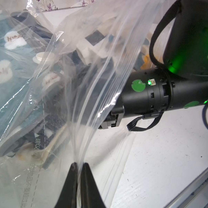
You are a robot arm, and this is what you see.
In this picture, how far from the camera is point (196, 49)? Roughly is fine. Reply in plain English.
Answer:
Measured from the camera, point (196, 49) is 0.11 meters away.
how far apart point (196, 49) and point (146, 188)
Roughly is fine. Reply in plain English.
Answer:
The segment joining point (196, 49) and point (146, 188) has a length of 0.27 meters.
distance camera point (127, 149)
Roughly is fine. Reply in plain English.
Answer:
The estimated depth of point (127, 149) from the camera is 0.31 meters.
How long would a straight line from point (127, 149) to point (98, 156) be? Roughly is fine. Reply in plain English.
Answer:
The real-world distance between point (127, 149) and point (98, 156) is approximately 0.08 meters.
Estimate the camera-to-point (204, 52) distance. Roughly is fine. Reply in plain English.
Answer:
Relative to the camera, point (204, 52) sits at a depth of 0.11 meters.
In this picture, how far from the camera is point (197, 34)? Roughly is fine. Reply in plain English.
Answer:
The z-distance from the camera to point (197, 34) is 0.10 meters.
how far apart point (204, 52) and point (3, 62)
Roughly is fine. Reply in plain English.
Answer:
Measured point to point, point (204, 52) and point (3, 62) are 0.24 meters apart.
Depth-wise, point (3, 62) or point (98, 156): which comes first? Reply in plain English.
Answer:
The nearer to the camera, of point (3, 62) and point (98, 156), is point (3, 62).
